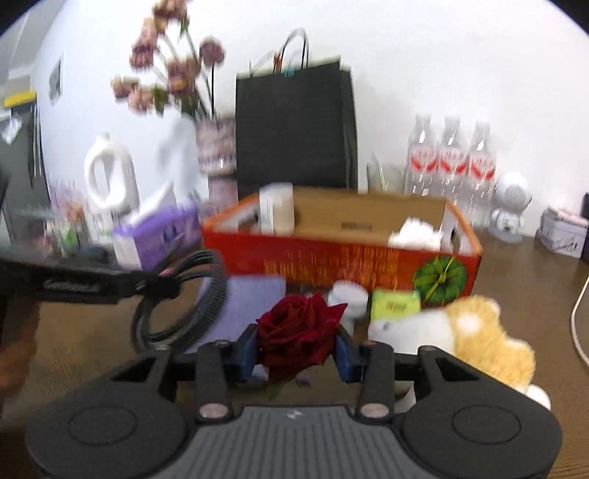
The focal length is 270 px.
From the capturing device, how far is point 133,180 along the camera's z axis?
49.2 centimetres

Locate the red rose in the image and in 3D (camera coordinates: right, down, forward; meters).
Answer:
(297,332), at (0.001, 0.030, 0.122)

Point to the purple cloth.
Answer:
(250,295)

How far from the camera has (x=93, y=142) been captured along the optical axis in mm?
1029

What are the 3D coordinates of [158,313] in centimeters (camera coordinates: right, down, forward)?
(-16.2, 5.6, 29.2)

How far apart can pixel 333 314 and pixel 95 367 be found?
0.808ft

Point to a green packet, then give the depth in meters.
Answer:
[396, 304], 0.249 meters

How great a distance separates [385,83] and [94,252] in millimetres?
680

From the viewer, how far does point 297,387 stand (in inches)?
7.78

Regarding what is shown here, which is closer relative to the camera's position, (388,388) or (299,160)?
(388,388)

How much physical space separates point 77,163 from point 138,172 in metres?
0.762

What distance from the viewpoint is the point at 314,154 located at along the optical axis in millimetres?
500

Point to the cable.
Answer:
[205, 306]

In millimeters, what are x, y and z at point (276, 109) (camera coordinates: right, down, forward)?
(-38, -319, 494)

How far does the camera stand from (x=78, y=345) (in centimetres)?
23.3

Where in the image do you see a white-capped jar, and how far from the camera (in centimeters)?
[347,295], 26.5 centimeters

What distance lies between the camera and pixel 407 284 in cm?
26.0

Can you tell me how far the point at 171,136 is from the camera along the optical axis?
786 millimetres

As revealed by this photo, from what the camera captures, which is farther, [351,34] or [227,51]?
[227,51]

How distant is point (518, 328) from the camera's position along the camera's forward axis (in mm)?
217

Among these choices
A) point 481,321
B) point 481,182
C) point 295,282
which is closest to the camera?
point 481,321

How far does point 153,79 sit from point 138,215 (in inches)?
28.17

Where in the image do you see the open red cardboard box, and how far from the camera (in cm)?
[331,258], 28.4 cm
